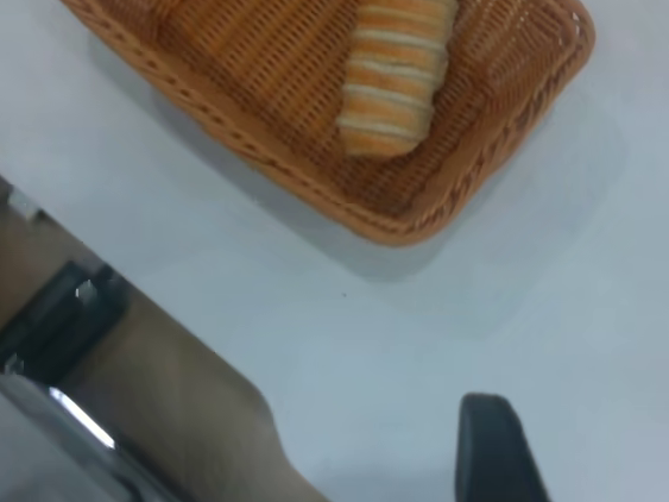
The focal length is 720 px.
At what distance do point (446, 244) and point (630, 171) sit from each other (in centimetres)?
13.9

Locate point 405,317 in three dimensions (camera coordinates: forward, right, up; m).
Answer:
(0.479, 0.047, -0.044)

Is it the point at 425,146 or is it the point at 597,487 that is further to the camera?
the point at 425,146

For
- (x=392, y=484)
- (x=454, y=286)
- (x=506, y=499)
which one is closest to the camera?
(x=506, y=499)

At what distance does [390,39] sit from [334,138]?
0.265 ft

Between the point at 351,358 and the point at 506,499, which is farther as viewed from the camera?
the point at 351,358

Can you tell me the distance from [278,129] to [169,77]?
95mm

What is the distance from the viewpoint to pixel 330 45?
517 mm

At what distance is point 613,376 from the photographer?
1.547 ft

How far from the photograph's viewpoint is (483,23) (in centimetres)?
48.6

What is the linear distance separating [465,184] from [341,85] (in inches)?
5.86

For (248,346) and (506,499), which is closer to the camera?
(506,499)

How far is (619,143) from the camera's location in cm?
51.4

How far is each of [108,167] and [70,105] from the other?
55 mm

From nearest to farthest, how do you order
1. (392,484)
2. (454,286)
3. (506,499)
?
(506,499), (392,484), (454,286)

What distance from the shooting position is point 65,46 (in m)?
0.53

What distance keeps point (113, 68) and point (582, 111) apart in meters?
0.34

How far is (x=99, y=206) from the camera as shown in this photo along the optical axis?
497 mm

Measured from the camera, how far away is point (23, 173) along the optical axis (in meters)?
0.50

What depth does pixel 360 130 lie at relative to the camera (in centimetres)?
46.3

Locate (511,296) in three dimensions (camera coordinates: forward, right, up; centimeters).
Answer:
(48.4, 11.8, -3.1)

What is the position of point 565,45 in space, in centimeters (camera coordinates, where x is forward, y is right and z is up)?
(43.4, 13.6, 12.1)

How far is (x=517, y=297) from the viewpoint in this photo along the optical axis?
0.48 meters
